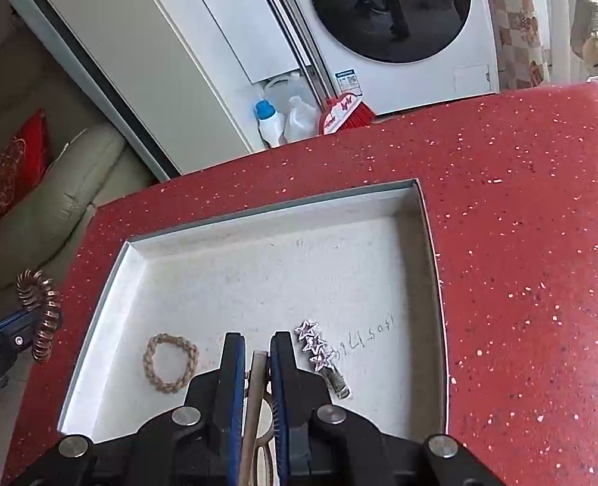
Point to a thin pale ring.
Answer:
[258,418]

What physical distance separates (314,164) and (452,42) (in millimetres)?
969

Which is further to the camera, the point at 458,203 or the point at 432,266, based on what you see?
the point at 458,203

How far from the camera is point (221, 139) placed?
1031 mm

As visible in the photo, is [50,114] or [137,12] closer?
[137,12]

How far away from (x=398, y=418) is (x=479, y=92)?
1271 mm

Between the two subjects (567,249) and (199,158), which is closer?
(567,249)

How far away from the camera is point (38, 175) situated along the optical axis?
41.69 inches

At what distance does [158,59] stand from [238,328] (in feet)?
2.72

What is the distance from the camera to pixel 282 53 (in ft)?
3.67

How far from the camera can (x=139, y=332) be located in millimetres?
313

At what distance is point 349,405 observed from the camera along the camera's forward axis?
21.0 centimetres

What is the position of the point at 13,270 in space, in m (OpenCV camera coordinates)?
(-0.926, 0.086, 0.929)

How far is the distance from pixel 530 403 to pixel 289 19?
96.7cm

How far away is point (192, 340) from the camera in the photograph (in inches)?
11.23

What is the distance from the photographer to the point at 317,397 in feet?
0.28

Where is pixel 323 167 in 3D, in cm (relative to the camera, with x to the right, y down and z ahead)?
(2.6, -7.6, 36.6)

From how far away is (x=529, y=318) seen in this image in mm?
202
